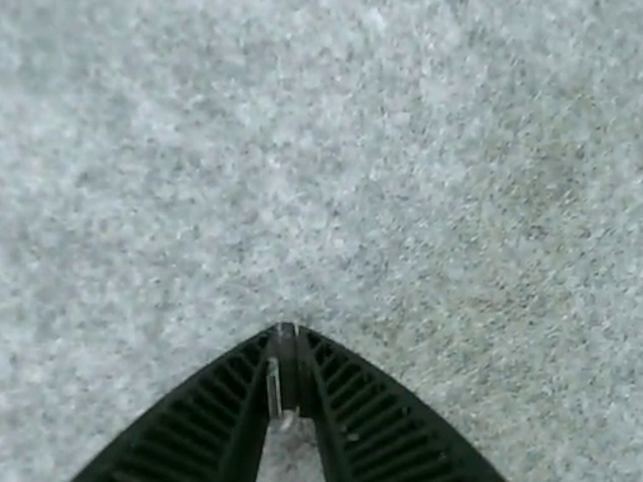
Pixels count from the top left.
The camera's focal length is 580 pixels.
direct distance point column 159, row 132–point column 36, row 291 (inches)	1.6
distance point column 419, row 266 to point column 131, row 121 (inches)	2.7
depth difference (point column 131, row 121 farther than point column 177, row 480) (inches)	1.2
